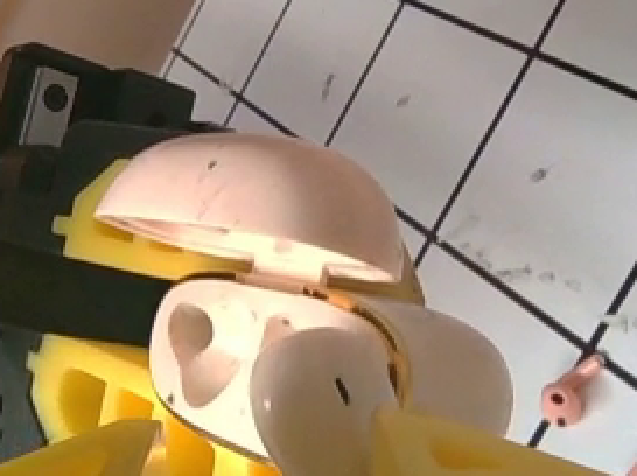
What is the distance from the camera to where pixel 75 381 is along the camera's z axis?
0.161 meters

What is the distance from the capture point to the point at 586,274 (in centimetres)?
39.4

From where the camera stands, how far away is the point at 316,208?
11.6 centimetres

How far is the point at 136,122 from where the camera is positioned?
0.195 metres

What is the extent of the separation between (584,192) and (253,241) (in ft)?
1.010

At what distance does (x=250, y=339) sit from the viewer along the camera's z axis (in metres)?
0.128

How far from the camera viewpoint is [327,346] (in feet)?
0.379

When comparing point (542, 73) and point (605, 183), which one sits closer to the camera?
point (605, 183)

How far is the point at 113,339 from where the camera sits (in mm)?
159

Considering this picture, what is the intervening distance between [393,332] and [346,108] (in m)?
0.409

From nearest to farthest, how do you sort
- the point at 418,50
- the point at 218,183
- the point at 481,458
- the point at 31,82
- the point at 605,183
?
the point at 481,458, the point at 218,183, the point at 31,82, the point at 605,183, the point at 418,50

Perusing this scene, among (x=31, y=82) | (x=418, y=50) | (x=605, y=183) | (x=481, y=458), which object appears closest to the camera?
(x=481, y=458)

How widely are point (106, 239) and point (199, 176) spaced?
0.140 feet

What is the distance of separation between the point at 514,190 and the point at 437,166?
4.9 cm

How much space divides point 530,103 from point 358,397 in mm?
340

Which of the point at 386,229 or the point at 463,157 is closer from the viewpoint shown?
the point at 386,229

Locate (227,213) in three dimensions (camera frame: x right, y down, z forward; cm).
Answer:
(-1.2, -0.3, 11.8)

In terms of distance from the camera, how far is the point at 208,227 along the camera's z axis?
0.123 meters

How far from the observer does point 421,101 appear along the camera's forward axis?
483mm

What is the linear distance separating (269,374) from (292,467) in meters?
0.011

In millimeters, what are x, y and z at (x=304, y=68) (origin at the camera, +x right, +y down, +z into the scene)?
(-9, -104, 558)

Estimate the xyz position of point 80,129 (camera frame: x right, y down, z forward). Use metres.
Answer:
(-0.043, -0.020, 0.164)

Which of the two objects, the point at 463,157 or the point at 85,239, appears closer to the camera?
the point at 85,239
